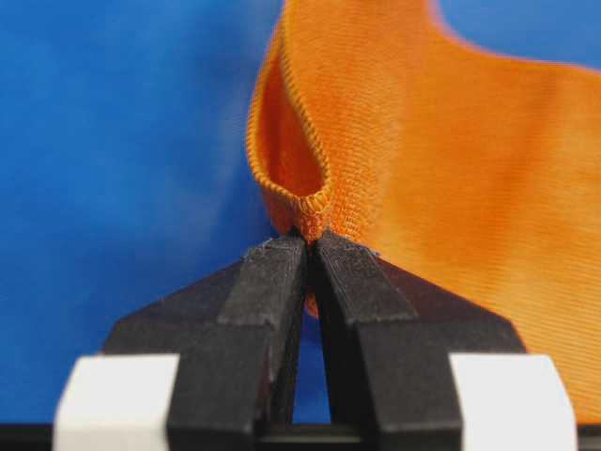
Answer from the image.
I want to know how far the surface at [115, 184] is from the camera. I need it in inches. 9.9 inches.
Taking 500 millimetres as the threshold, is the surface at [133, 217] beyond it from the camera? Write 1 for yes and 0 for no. 0
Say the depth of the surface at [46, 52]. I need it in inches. 11.0 inches.
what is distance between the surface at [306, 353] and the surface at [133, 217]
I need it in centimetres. 9.1 centimetres.
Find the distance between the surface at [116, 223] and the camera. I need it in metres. 0.242 metres.
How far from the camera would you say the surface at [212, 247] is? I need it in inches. 9.0 inches.
